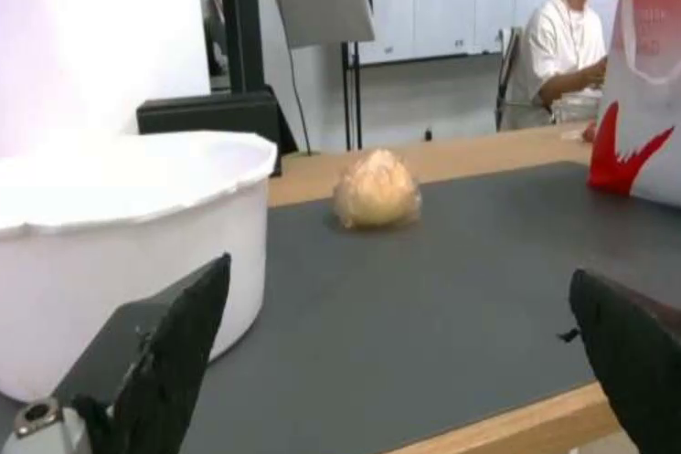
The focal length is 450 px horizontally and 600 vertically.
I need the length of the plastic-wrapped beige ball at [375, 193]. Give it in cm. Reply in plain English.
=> Tip to tip, the plastic-wrapped beige ball at [375, 193] measures about 9.0 cm.
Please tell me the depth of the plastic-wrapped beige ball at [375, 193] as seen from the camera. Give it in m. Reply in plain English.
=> Along the camera's viewing axis, the plastic-wrapped beige ball at [375, 193] is 0.472 m out.
